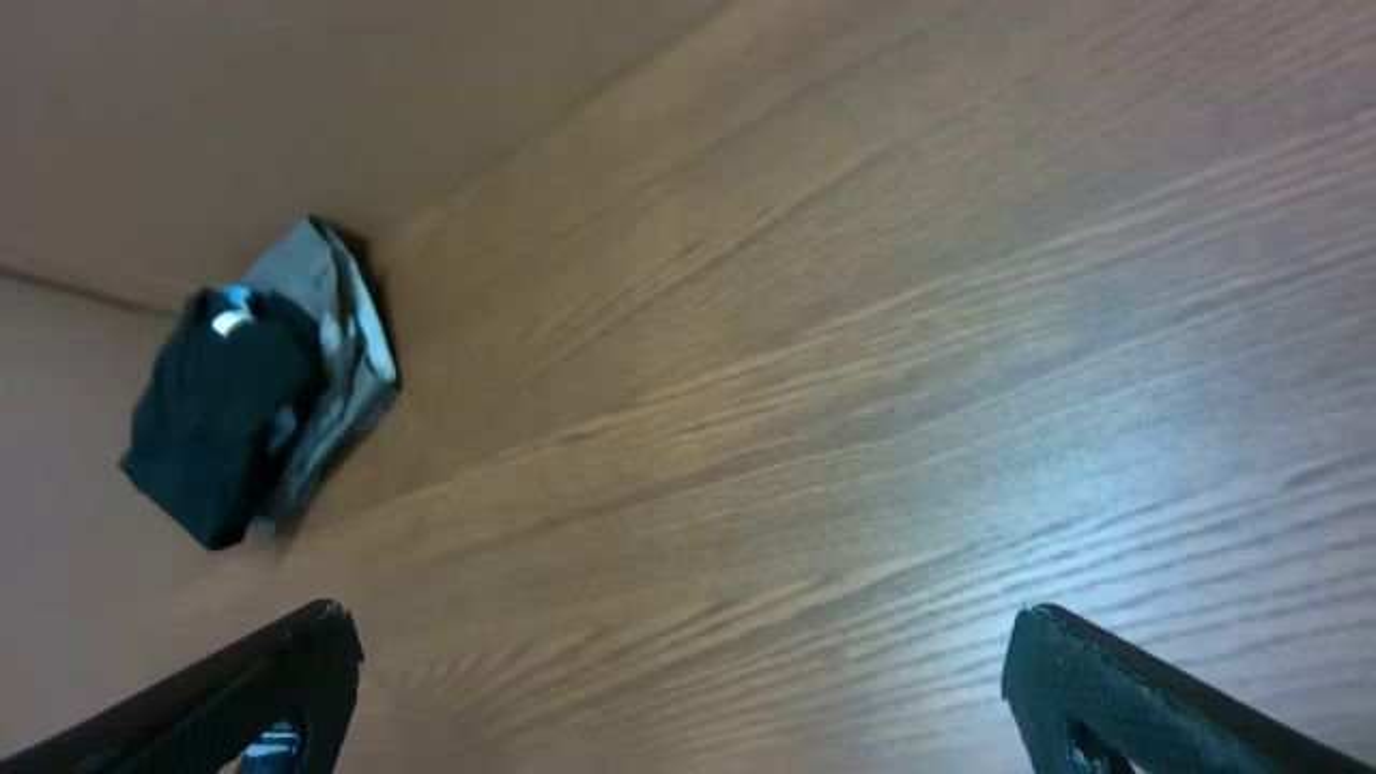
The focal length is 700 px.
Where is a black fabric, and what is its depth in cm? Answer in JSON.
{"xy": [203, 461], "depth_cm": 69.9}
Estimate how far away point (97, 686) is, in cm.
81.9
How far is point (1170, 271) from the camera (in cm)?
36.7
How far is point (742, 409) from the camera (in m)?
0.49
